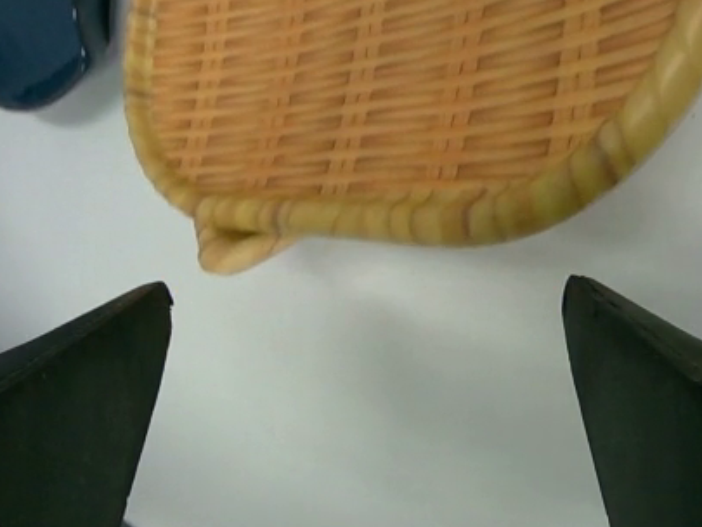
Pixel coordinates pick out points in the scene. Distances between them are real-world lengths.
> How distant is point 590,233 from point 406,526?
around 135 mm
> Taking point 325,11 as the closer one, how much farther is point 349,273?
around 72 mm
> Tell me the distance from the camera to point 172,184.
around 213 mm
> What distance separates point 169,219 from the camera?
around 318 mm
